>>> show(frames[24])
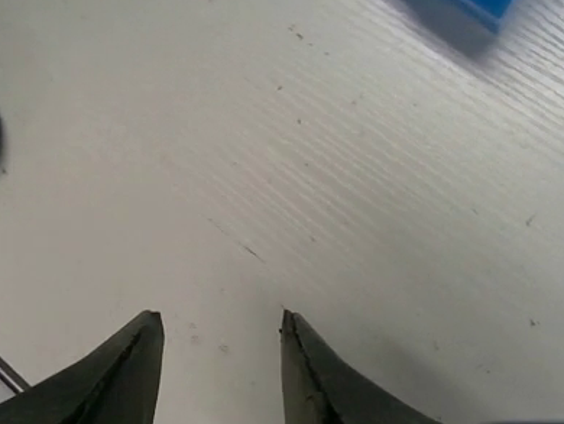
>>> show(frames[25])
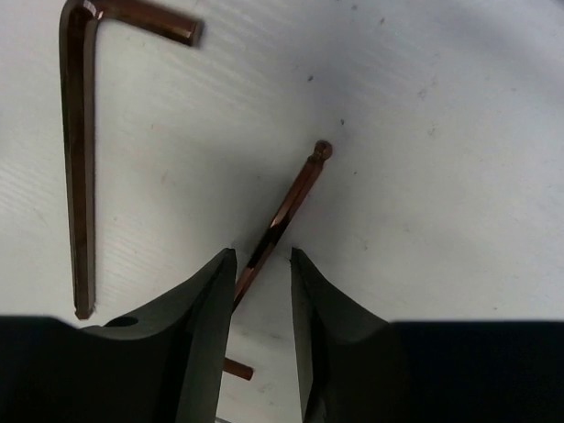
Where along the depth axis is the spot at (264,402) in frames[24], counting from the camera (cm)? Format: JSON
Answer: {"estimate_cm": 27.4}
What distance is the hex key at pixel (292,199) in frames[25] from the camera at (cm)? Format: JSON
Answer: {"estimate_cm": 13.1}
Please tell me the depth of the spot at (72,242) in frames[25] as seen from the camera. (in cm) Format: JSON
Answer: {"estimate_cm": 15.9}
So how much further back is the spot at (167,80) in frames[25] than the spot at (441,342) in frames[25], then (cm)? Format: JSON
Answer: {"estimate_cm": 8.2}
